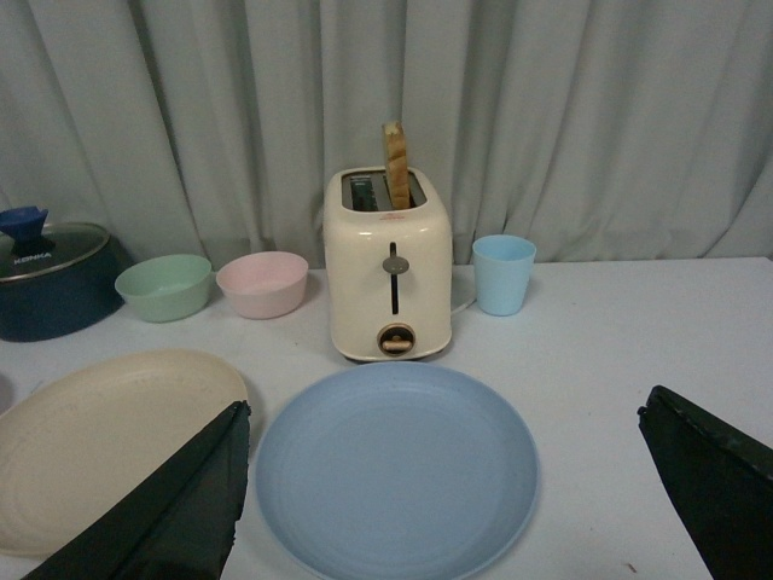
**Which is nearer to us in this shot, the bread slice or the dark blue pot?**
bread slice

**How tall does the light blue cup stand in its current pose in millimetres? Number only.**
79

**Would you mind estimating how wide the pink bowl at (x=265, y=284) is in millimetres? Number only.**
110

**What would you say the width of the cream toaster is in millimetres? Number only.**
124

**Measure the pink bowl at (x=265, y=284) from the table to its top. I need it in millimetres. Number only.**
44

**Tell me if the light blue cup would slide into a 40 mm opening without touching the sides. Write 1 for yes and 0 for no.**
0

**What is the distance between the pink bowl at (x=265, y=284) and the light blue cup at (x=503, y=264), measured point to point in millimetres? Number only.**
324

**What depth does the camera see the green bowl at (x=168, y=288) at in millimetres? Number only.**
666

